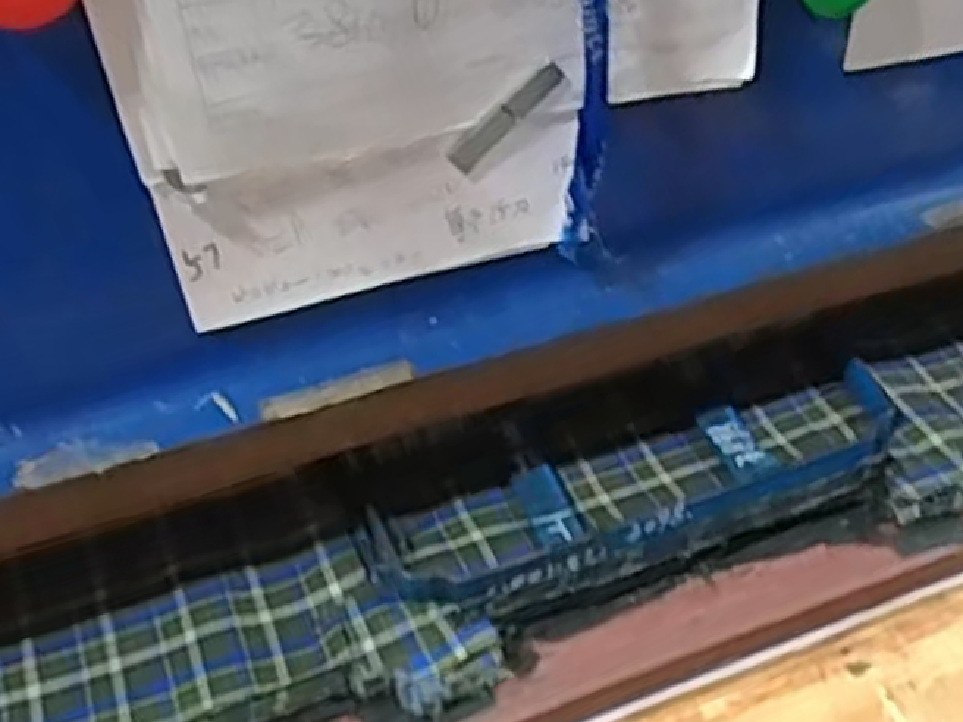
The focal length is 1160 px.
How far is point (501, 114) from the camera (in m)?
0.42
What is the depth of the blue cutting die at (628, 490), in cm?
54.6
